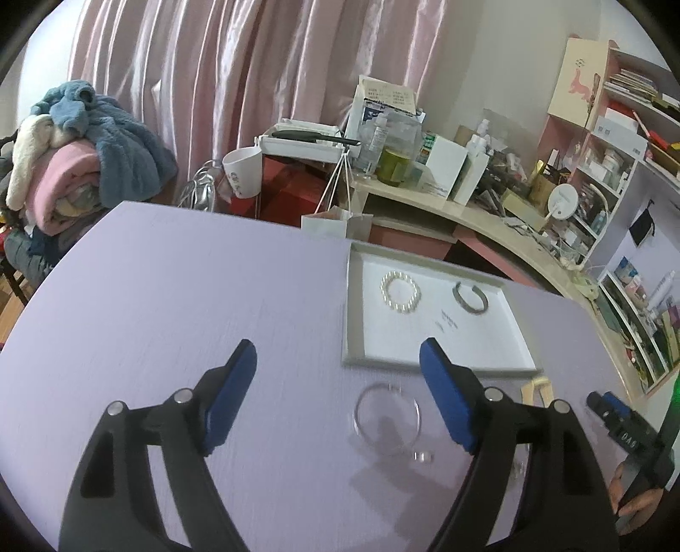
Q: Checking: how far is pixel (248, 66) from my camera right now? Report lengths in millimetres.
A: 644 millimetres
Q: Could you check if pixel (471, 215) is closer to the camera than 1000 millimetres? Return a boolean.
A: True
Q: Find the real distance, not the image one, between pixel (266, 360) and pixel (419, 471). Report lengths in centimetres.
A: 18.4 centimetres
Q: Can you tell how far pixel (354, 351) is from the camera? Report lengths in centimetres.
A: 27.0 centimetres
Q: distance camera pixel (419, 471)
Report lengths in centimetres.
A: 18.3 centimetres
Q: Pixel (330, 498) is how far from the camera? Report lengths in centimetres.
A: 15.4 centimetres
